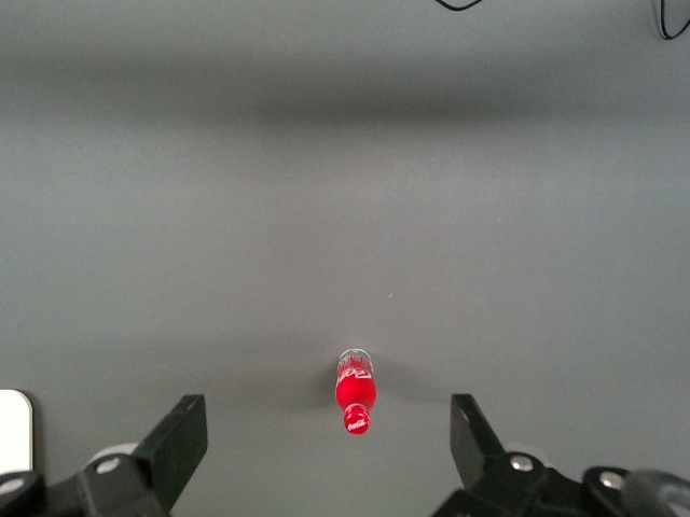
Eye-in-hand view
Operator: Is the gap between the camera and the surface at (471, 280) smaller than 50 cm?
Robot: No.
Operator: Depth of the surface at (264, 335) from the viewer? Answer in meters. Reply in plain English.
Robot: The distance between the lens and the surface at (264, 335) is 0.633 m.
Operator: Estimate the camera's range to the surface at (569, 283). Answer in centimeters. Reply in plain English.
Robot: Relative to the camera, the surface at (569, 283) sits at a depth of 62.5 cm.
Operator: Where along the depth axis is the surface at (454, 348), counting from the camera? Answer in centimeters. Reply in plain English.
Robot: Along the camera's viewing axis, the surface at (454, 348) is 63.6 cm out.
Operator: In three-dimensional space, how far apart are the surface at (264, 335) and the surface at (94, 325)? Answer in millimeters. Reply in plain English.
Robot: Straight-line distance, the surface at (264, 335) to the surface at (94, 325): 250 mm.
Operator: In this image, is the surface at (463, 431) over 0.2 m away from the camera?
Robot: No.
